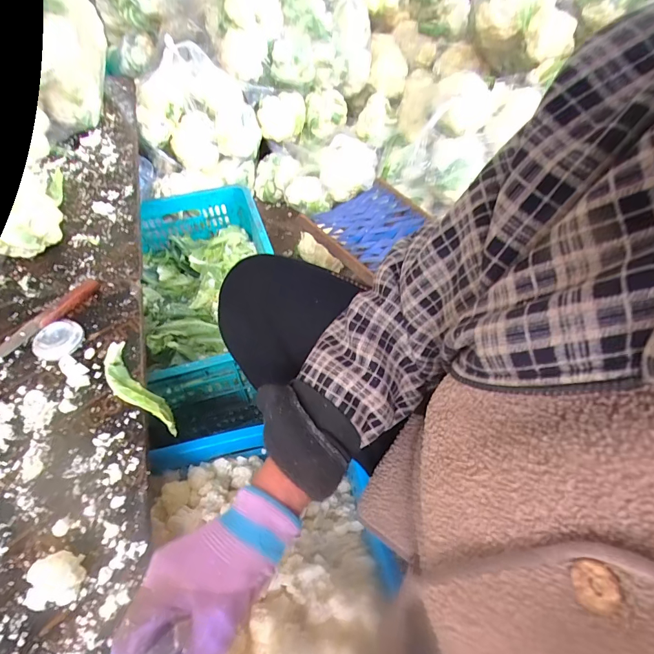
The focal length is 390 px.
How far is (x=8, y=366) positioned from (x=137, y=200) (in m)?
0.437

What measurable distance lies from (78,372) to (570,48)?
1.483 meters

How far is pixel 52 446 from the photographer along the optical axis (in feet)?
1.554

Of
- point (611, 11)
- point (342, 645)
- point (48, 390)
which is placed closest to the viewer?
point (342, 645)

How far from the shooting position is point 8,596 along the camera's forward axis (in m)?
0.378

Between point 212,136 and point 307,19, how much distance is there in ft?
3.267

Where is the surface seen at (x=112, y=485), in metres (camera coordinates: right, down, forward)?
(-0.244, 0.180, 0.441)

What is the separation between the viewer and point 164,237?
1085mm

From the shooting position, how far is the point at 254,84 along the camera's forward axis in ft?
5.219

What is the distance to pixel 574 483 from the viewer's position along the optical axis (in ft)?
0.553

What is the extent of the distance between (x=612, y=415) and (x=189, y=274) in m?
1.014

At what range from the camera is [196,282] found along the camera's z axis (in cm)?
100.5

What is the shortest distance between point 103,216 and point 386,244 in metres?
0.597

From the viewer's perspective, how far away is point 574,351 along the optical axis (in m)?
0.161

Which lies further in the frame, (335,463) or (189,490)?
(189,490)

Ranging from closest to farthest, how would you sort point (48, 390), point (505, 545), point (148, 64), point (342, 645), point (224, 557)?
point (505, 545) → point (224, 557) → point (342, 645) → point (48, 390) → point (148, 64)

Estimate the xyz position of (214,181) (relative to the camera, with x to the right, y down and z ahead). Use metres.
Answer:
(-0.409, -0.526, 1.408)

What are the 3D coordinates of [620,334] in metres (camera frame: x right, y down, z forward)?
(0.113, 0.003, 0.150)

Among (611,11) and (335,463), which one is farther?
(611,11)

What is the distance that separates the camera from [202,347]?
82.0cm

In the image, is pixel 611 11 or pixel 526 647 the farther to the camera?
pixel 611 11

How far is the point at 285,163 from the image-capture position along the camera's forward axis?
142.8cm

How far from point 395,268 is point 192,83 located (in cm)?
140.2
